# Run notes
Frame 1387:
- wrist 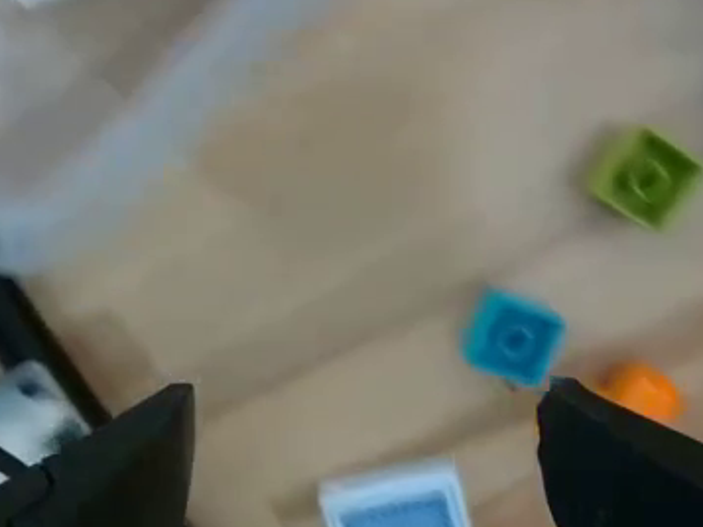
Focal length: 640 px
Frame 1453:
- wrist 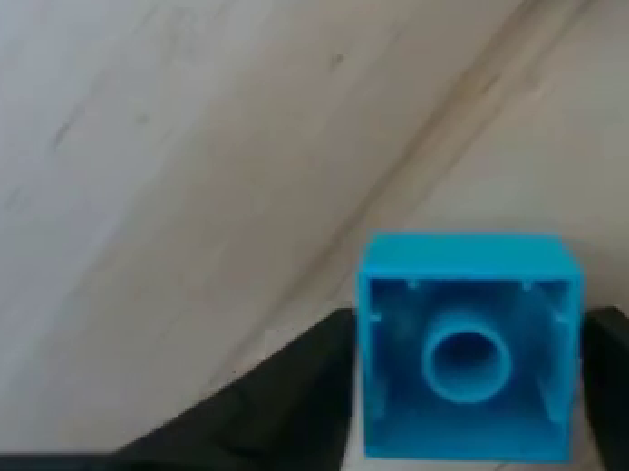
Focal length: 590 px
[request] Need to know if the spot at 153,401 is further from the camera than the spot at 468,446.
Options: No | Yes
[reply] Yes
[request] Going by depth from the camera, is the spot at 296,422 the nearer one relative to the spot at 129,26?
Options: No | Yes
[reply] Yes
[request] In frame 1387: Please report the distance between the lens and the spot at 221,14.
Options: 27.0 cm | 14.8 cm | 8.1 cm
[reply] 27.0 cm
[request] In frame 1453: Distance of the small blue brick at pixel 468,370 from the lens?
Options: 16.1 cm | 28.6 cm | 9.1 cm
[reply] 9.1 cm
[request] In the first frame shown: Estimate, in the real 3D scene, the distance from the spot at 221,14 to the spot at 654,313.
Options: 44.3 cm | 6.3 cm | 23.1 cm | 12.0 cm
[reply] 23.1 cm
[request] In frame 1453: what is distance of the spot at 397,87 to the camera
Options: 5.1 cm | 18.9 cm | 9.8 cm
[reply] 9.8 cm
